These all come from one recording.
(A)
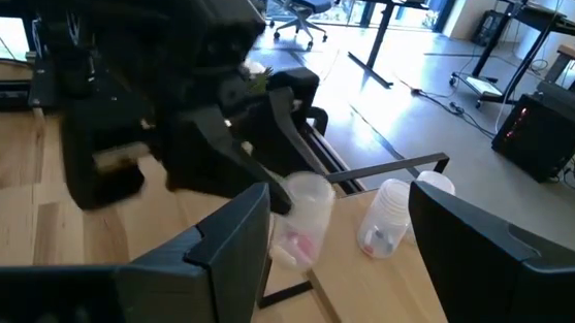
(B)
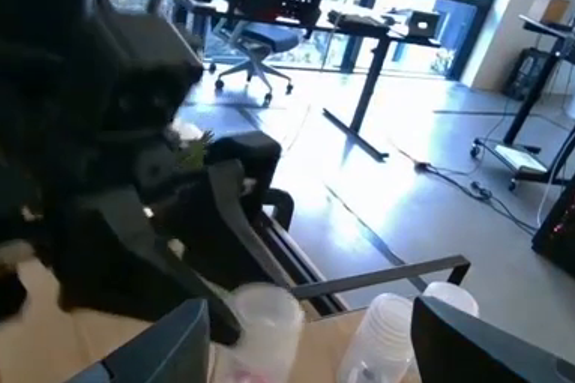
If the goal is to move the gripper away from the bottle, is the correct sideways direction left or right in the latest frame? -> Left.
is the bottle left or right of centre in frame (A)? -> Right.
